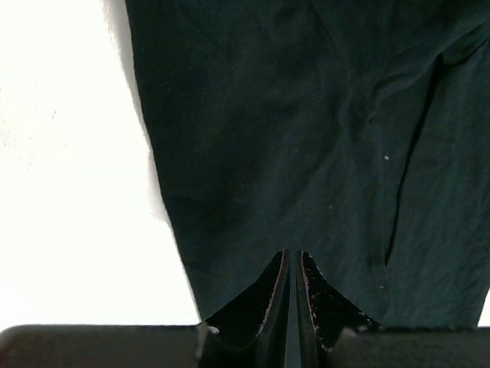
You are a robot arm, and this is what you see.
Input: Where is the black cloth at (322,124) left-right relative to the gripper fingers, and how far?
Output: 0.014m right
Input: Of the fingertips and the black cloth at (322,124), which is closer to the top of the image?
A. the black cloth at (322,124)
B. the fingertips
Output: A
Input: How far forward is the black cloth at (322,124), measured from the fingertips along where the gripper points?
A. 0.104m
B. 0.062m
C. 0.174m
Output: B
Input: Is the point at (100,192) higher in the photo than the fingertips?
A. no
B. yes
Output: B
